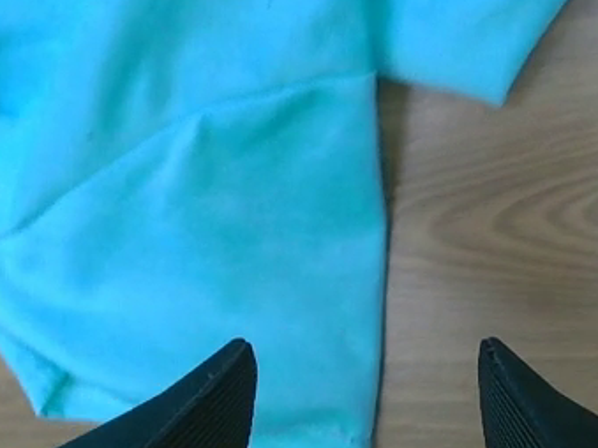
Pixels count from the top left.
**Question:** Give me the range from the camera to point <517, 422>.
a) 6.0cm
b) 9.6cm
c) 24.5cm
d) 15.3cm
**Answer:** b

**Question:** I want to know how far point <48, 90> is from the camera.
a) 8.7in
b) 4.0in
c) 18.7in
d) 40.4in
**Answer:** a

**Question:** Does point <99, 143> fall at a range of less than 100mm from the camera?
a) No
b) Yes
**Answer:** a

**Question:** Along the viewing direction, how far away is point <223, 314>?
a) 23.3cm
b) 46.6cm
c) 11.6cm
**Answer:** a

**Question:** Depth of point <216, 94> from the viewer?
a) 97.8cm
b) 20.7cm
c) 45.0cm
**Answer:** b

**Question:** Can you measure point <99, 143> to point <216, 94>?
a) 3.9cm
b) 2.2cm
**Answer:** a

